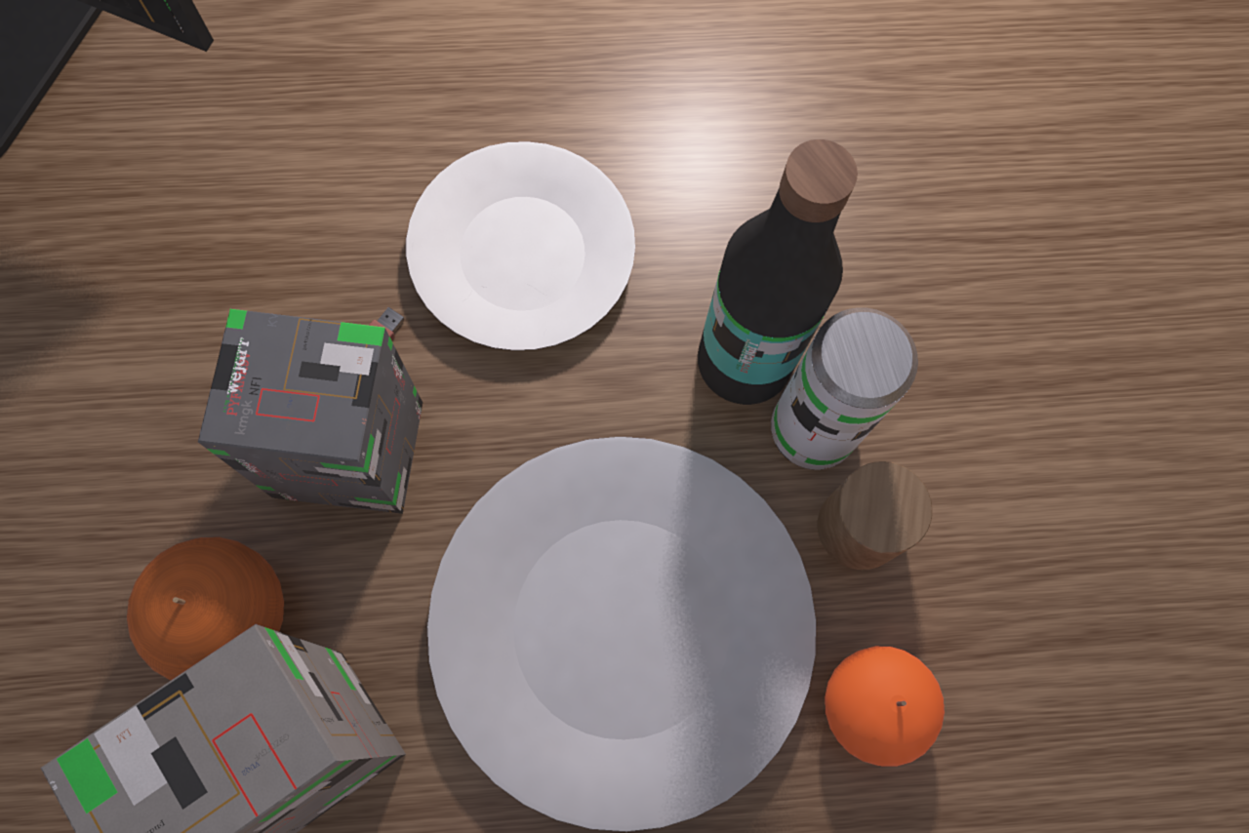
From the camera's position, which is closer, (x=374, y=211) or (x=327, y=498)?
(x=327, y=498)

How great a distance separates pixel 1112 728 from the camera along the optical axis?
608 mm

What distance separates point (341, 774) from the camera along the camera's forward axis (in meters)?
0.481

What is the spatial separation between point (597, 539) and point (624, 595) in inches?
1.41

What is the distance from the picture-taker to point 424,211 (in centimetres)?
67.0

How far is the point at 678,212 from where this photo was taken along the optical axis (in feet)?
2.276

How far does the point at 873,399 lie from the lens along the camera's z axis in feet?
1.705

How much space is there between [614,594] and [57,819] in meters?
0.325

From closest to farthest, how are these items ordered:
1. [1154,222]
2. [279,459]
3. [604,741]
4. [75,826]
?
[75,826]
[279,459]
[604,741]
[1154,222]

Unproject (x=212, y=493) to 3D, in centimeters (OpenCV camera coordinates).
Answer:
(-24.4, 4.5, 63.2)

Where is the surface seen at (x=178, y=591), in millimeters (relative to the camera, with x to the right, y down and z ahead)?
(-227, 89, 543)

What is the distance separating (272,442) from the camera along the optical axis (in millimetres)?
512

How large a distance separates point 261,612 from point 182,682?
118mm

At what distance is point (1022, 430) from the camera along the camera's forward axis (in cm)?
65.8

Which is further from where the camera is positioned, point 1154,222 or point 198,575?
point 1154,222

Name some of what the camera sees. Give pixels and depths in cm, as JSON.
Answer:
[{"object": "box", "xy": [230, 745], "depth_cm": 43.5}]

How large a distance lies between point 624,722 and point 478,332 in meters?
0.244

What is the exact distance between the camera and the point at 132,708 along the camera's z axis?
1.437 feet
